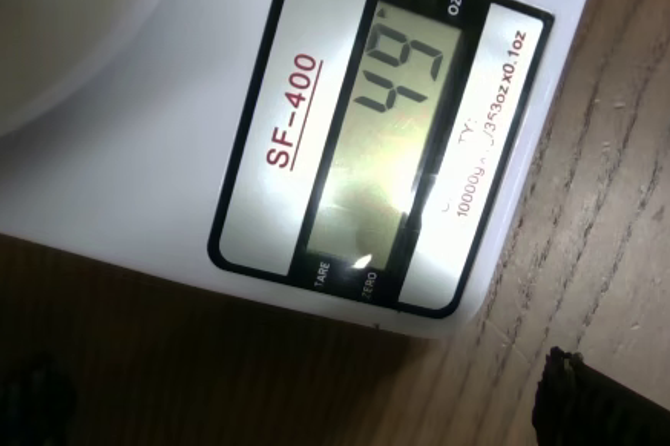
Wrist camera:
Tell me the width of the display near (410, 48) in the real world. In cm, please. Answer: roughly 1.8cm
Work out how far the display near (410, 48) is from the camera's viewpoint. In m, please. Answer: roughly 0.100m
